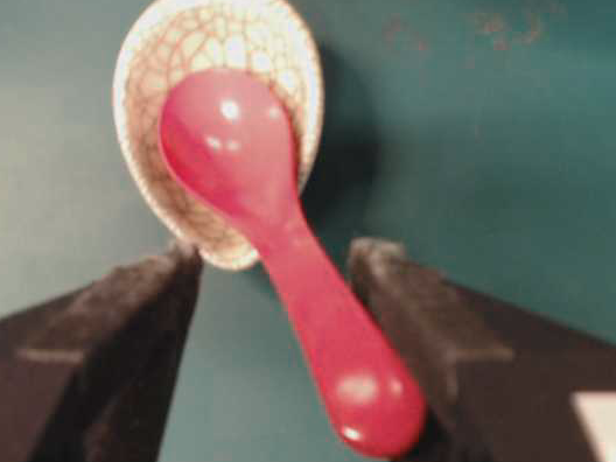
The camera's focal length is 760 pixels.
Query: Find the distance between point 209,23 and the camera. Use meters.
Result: ~0.226 meters
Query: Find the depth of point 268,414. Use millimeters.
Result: ~219 millimeters
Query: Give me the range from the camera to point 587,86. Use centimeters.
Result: ~22.9 centimeters
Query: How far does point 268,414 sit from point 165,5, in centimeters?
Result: ~12.3 centimeters
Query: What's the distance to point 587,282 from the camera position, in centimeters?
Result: ~21.7 centimeters
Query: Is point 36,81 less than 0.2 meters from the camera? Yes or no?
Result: no
